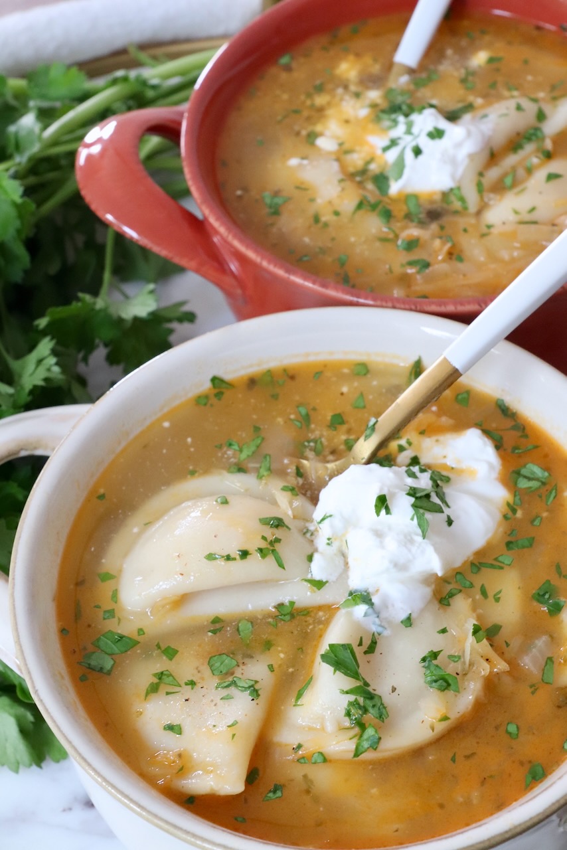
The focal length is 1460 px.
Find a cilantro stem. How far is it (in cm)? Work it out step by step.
Position in the image: (120, 93)
Edges: (42, 134), (215, 49)
Size in pixels = sqrt((215 - 42)^2 + (134 - 49)^2) = 193 px
Physical size: about 7.0 cm
Distance = focal length * physical size / size in pixels = 1460 * 7.0 / 193 = 53.0 cm
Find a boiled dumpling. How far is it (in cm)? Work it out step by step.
Position in the image: (393, 682)
Edges: (275, 738), (485, 640)
Size in pixels = sqrt((485 - 275)^2 + (738 - 640)^2) = 232 px
Physical size: about 5.6 cm
Distance = focal length * physical size / size in pixels = 1460 * 5.6 / 232 = 35.2 cm
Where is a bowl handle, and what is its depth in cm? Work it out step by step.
Position in the image: (143, 196)
Edges: (97, 125), (230, 297)
Size in pixels = sqrt((230 - 97)^2 + (297 - 125)^2) = 217 px
Physical size: about 6.6 cm
Distance = focal length * physical size / size in pixels = 1460 * 6.6 / 217 = 44.4 cm
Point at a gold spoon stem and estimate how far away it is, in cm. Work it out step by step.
Position in the image: (400, 413)
Edges: (330, 476), (451, 364)
Size in pixels = sqrt((451 - 330)^2 + (476 - 364)^2) = 165 px
Physical size: about 4.4 cm
Distance = focal length * physical size / size in pixels = 1460 * 4.4 / 165 = 38.9 cm
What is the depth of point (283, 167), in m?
0.482
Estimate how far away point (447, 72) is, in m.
0.513
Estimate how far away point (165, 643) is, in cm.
36.7
